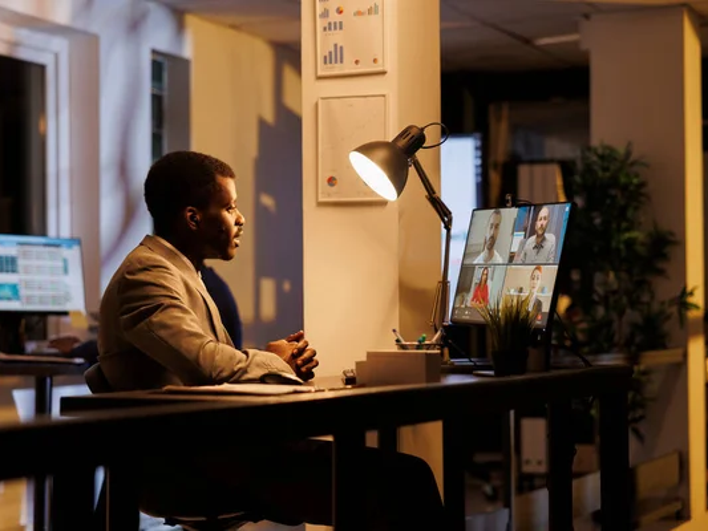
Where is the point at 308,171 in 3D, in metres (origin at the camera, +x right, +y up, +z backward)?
(-0.16, 0.32, -4.47)

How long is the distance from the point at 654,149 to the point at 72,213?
10.6 feet

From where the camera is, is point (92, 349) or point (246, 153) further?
point (246, 153)

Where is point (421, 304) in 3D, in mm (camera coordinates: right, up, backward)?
(233, -135, -4462)

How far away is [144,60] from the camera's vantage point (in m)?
7.05

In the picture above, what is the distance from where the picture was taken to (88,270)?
6.68m

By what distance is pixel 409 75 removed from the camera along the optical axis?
4.42 metres

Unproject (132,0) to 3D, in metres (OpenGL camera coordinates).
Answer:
(-1.19, 1.42, -6.94)

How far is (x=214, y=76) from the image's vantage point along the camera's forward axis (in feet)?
25.2

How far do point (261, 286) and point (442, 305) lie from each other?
439 cm

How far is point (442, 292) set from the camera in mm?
3762

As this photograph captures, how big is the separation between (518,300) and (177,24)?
4.63 meters

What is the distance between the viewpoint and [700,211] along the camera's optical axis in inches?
297

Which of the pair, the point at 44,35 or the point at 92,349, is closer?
the point at 92,349

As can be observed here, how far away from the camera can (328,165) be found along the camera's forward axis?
443cm

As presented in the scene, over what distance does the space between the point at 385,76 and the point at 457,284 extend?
3.10ft

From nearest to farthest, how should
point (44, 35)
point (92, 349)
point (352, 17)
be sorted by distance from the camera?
point (352, 17), point (92, 349), point (44, 35)

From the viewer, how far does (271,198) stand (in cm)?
828

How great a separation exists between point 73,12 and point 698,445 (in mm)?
4202

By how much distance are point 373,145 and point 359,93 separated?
0.75 meters

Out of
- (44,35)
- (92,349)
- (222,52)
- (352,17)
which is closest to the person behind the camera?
(352,17)

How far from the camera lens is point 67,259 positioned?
5.91m

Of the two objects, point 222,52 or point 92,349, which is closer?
point 92,349
